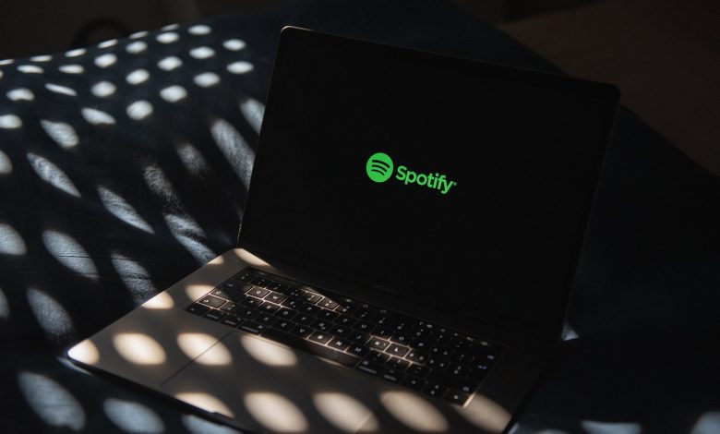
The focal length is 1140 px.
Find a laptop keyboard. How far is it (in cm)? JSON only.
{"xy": [352, 333], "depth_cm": 104.9}
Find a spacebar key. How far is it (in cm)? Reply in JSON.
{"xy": [311, 347], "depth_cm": 103.2}
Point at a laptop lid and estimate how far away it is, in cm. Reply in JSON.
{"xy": [429, 176], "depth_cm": 109.4}
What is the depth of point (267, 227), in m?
1.17
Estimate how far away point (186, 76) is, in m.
1.40
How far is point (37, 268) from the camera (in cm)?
111.8
